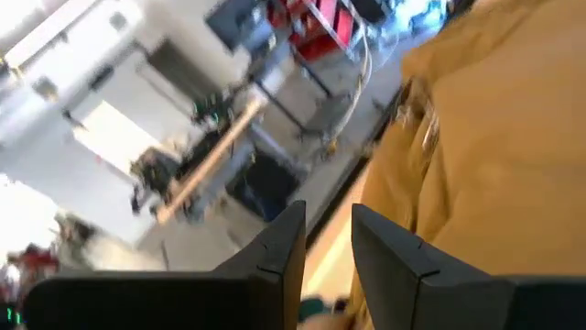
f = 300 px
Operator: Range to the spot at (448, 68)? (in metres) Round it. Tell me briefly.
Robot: The spot at (448, 68) has a depth from the camera of 0.30 metres.
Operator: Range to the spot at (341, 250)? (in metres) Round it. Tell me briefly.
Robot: The spot at (341, 250) has a depth from the camera of 0.40 metres.
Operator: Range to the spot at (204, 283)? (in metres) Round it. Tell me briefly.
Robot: The spot at (204, 283) has a depth from the camera of 0.03 metres.
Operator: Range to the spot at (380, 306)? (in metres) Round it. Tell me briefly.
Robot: The spot at (380, 306) has a depth from the camera of 0.07 metres.
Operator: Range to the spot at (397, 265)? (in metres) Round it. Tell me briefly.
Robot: The spot at (397, 265) has a depth from the camera of 0.06 metres.
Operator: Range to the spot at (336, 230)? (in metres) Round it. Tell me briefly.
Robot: The spot at (336, 230) has a depth from the camera of 0.42 metres.
